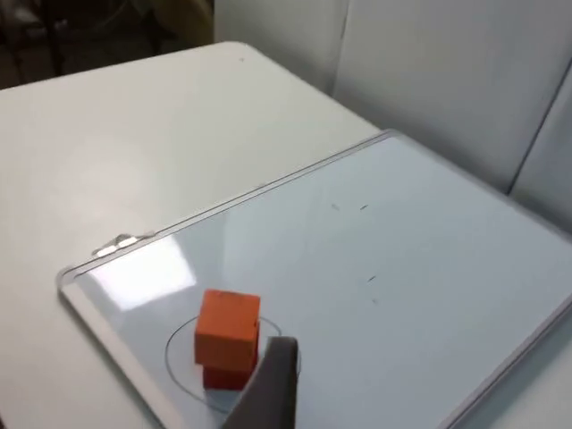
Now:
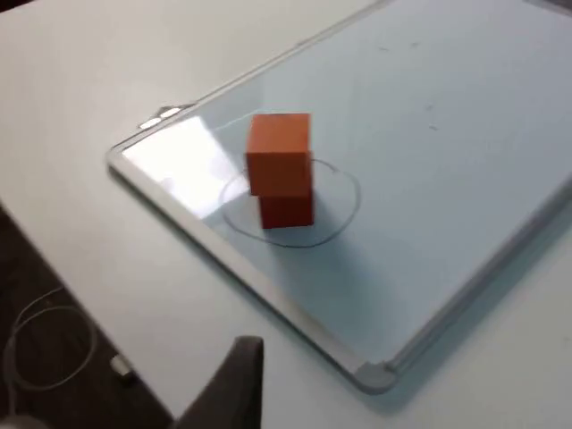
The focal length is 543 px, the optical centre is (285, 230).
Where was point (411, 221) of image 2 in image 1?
[342, 396]
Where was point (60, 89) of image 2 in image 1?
[23, 197]
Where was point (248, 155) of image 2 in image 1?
[196, 333]
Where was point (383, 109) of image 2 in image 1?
[331, 269]
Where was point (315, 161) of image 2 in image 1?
[262, 316]
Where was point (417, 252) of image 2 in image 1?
out of view
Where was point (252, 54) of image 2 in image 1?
[217, 187]
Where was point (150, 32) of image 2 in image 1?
[122, 147]
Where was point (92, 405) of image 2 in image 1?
out of view
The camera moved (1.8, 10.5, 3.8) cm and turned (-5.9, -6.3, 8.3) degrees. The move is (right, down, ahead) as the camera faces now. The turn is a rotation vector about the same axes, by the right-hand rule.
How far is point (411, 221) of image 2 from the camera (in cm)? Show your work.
Same point in image 1: (342, 396)
Lens distortion: small
Without the rotation = (342, 396) rotated by (5.9, 6.3, -8.3) degrees = (420, 325)
Disparity in y = 325 - 221 = 104 px
Pixels from centre = 325 - 230 = 95 px
Depth = (focal length * move down - pixels from centre * move ahead) / disparity = (543 * 10.5 - 95 * 3.8) / 104 = (5701.5 - 361) / 104 = 5340.5 / 104 = 51.4 cm
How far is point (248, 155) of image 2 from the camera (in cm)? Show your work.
Same point in image 1: (196, 333)
Lens distortion: small
Without the rotation = (196, 333) rotated by (5.9, 6.3, -8.3) degrees = (269, 283)
Disparity in y = 283 - 155 = 128 px
Pixels from centre = 283 - 230 = 53 px
Depth = (focal length * move down - pixels from centre * move ahead) / disparity = (543 * 10.5 - 53 * 3.8) / 128 = (5701.5 - 201.4) / 128 = 5500.1 / 128 = 43.0 cm
